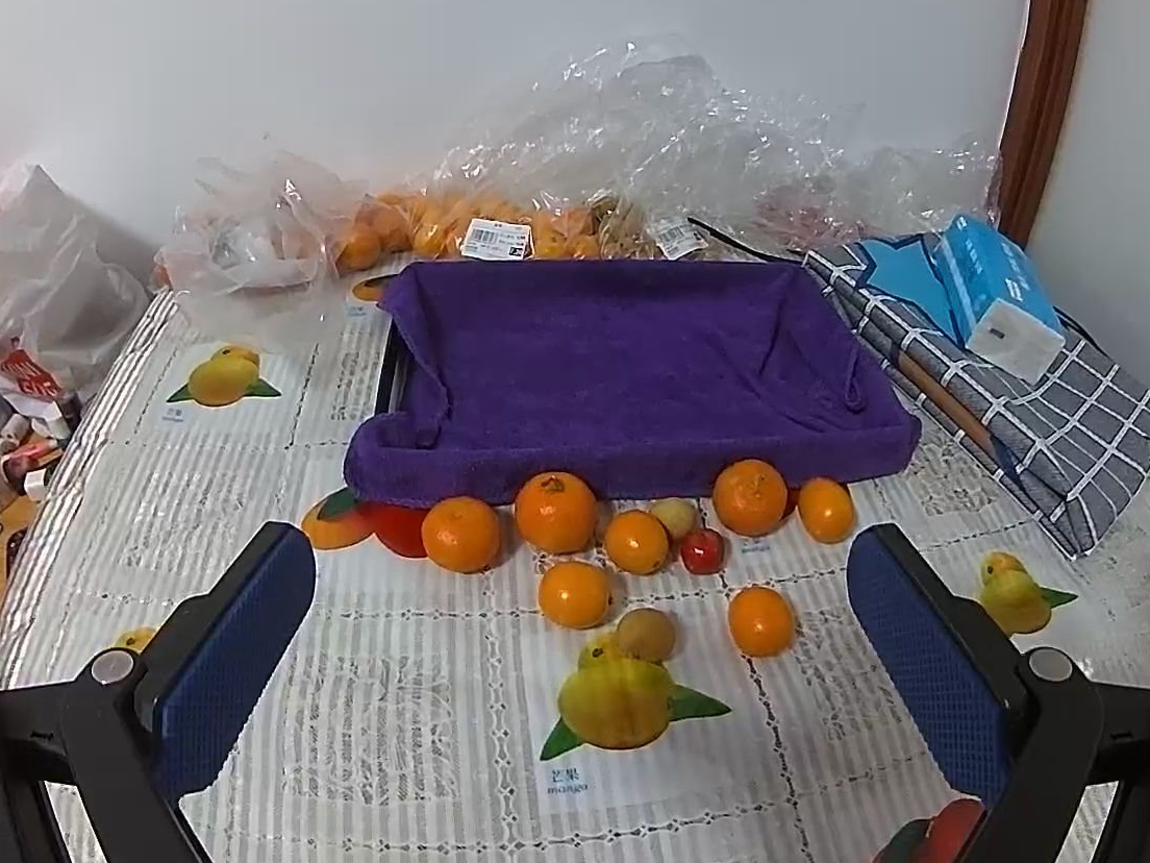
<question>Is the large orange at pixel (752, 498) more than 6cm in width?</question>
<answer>no</answer>
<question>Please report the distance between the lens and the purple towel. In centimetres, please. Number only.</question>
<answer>44.1</answer>
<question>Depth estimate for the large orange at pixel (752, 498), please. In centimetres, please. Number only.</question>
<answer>32.8</answer>
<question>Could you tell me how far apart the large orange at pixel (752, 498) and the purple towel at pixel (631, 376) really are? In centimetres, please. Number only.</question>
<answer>14.0</answer>
